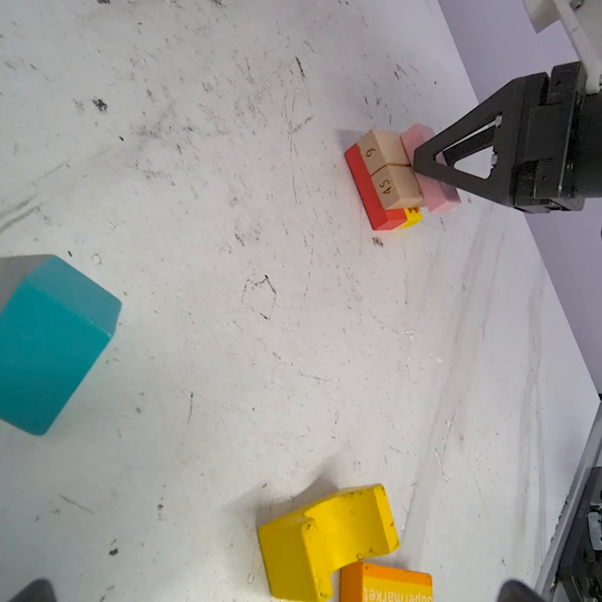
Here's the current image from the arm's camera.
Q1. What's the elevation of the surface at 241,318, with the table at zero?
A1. 0.0 cm

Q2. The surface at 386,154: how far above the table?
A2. 3.0 cm

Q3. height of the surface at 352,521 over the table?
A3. 1.7 cm

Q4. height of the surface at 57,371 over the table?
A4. 1.6 cm

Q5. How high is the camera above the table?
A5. 16.2 cm

